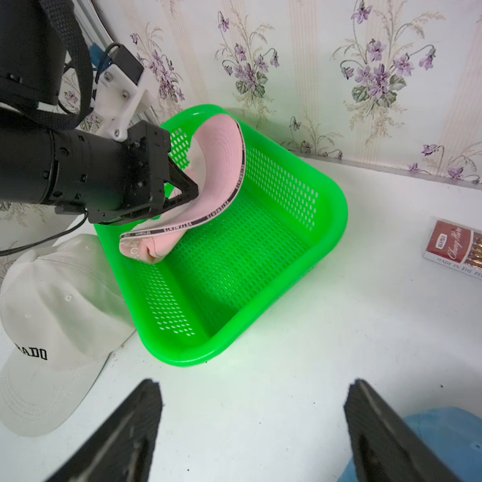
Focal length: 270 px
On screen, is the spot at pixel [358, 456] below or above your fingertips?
The spot at pixel [358, 456] appears below the fingertips in the photo.
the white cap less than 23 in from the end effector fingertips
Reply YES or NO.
YES.
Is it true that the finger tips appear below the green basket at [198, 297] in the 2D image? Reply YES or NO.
YES.
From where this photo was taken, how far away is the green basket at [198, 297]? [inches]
About 15.6 in from the camera.
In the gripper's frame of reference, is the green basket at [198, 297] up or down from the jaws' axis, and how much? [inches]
It's 6.3 in down in the gripper's frame.
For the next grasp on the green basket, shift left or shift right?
Left!
